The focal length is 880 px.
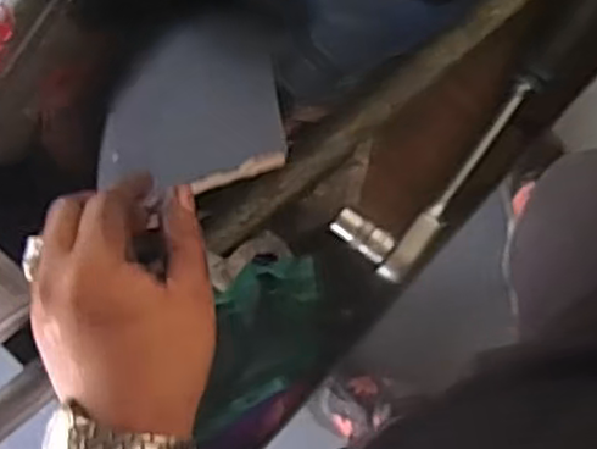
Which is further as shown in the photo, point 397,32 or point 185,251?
point 397,32

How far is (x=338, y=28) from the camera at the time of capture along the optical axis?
0.486m

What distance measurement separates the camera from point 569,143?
170.3 centimetres

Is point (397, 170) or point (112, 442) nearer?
point (112, 442)

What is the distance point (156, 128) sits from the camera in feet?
1.582

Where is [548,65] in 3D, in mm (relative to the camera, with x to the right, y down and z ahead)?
(143, -93, 532)

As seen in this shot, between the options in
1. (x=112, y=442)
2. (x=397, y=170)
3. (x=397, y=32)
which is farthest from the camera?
(x=397, y=170)

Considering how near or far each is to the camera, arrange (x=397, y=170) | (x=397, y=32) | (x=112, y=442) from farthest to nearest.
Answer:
1. (x=397, y=170)
2. (x=397, y=32)
3. (x=112, y=442)

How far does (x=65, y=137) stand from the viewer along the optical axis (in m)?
0.542

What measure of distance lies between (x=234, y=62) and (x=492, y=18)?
15.3 centimetres

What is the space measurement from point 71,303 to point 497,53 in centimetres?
30.9

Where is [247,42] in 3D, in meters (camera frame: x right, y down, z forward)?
(-0.030, -0.105, 0.505)

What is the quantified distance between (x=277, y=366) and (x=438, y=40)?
0.222 metres

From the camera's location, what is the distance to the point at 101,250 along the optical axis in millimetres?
392

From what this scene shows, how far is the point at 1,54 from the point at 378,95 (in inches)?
8.65

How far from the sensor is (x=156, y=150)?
47.5 centimetres

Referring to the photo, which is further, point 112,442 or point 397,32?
point 397,32

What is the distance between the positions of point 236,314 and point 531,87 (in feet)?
0.736

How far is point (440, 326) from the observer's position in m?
1.319

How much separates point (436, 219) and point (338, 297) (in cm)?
7.9

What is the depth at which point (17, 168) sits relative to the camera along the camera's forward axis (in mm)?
537

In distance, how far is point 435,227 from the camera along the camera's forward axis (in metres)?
0.538

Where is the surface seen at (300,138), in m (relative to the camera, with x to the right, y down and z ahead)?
(0.000, -0.052, 0.530)
